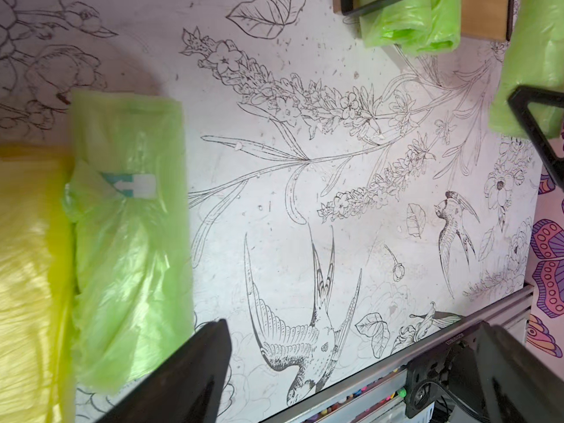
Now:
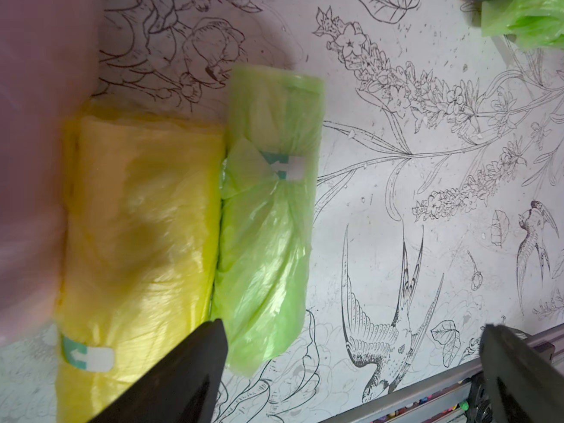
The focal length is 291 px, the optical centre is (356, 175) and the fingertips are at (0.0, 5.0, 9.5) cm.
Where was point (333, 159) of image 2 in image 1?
[221, 171]
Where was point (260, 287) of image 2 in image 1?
[116, 304]
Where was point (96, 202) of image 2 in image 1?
out of view
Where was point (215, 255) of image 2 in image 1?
[69, 278]
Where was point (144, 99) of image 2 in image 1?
out of view
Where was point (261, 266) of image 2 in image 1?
[111, 284]
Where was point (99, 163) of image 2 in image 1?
out of view
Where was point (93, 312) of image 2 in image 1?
out of view
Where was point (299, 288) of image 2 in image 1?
[171, 300]
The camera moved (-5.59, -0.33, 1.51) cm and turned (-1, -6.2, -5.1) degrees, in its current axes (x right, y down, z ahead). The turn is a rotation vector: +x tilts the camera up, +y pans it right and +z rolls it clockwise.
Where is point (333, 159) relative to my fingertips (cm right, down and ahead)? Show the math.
Same point in image 1: (221, 171)
Lens distortion: small
With the camera's turn undone = (221, 171) rotated by (1, 6.2, 5.1) degrees = (259, 156)
Parallax in x = 259 - 333 = -74 px
Pixels from centre = 259 - 356 = -97 px
Depth = (focal length · move right - pixels from centre · move ahead) / parallax = (291 · (-5.59) - (-97) · 1.51) / (-74) = (-1626.69 - (-146.47)) / (-74) = -1480.22 / (-74) = 20.0 cm
Right of the camera = (x - centre x) · depth / focal length = (333 - 356) · 20.0 / 291 = -1.6 cm
Down from the camera = (y - centre y) · depth / focal length = (159 - 175) · 20.0 / 291 = -1.1 cm
From the fingertips = (right, down, depth) - fingertips = (-1.6, -1.1, 20.0) - (0.0, 5.0, 9.5) = (-1.6, -6.1, 10.5) cm
If I closed now, would that point be between the fingertips? no
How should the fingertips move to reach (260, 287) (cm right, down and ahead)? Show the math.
Same point in image 1: (116, 304)
Lens distortion: small
With the camera's turn undone = (116, 304) rotated by (1, 6.2, 5.1) degrees = (157, 270)
Parallax in x = 157 - 260 = -103 px
Pixels from centre = 157 - 356 = -199 px
Depth = (focal length · move right - pixels from centre · move ahead) / parallax = (291 · (-5.59) - (-199) · 1.51) / (-103) = (-1626.69 - (-300.49)) / (-103) = -1326.2 / (-103) = 12.9 cm
Right of the camera ≈ -4.2 cm
Down from the camera ≈ 4.6 cm
From the fingertips = (right, down, depth) - fingertips = (-4.2, 4.6, 12.9) - (0.0, 5.0, 9.5) = (-4.2, -0.4, 3.4) cm
If I closed now, would that point be between the fingertips? no
